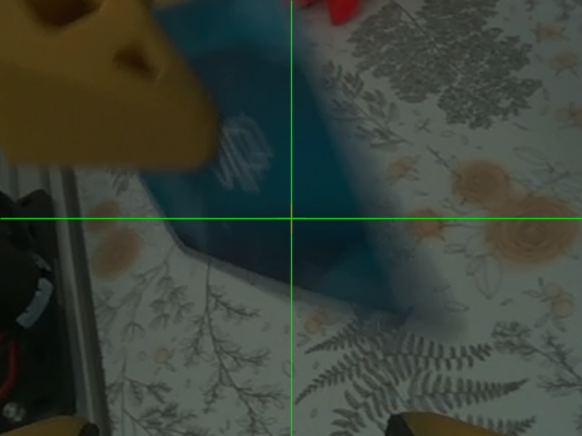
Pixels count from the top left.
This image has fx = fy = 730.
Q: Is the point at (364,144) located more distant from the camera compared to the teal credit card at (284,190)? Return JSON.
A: {"result": true}
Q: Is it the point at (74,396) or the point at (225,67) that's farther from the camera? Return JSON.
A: {"result": "point at (74,396)"}
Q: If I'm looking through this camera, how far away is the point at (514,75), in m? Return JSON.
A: {"result_m": 0.451}
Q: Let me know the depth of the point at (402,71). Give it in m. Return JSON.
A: {"result_m": 0.491}
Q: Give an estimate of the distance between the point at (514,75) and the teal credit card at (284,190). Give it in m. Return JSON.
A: {"result_m": 0.381}
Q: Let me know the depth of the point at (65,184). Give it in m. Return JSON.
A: {"result_m": 0.556}
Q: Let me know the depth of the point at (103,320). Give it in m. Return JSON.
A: {"result_m": 0.460}
